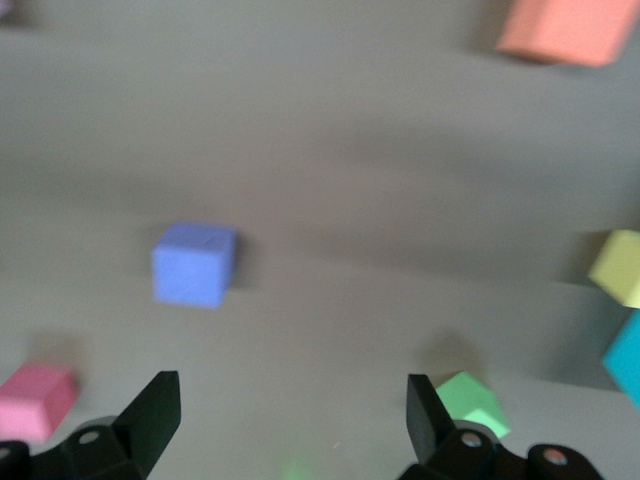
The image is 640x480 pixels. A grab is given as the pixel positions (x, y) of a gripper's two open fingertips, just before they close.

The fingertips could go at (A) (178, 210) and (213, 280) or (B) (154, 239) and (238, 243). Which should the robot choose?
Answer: B

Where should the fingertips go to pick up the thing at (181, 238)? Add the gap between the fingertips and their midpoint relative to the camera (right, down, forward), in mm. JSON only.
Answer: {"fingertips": [[155, 240], [237, 253]], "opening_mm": 82, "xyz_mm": [-125, 5, 385]}

